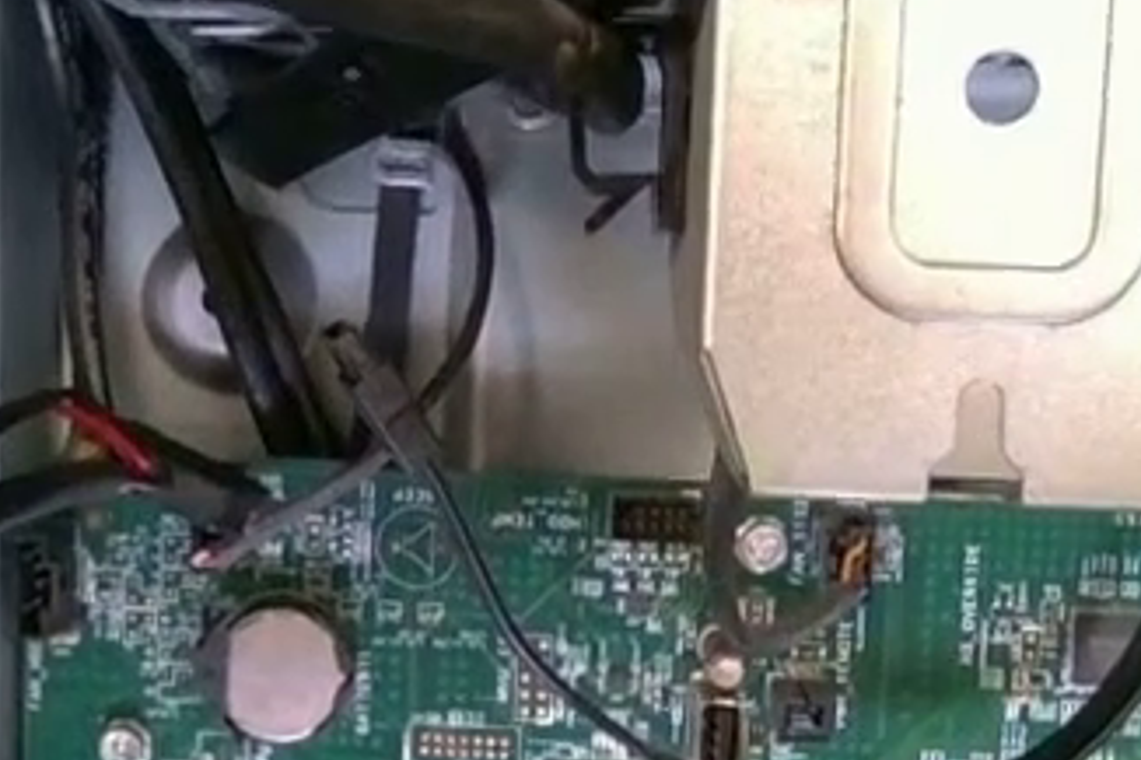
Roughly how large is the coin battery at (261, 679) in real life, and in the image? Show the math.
True size ≈ 2.2 cm
Opposite edges: (218, 708), (340, 627)
Size in pixels = sqrt((340 - 218)^2 + (708 - 627)^2) = 146 px
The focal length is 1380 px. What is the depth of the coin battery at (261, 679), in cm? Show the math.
Distance from the camera = focal length * true size / size in pixels = 1380 * 2.2 / 146 = 20.8 cm
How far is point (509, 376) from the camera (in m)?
0.22
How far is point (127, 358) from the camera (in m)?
0.22
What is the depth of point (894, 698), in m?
0.20
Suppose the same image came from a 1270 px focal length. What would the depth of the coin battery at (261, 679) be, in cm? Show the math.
Distance from the camera = focal length * true size / size in pixels = 1270 * 2.2 / 146 = 19.1 cm
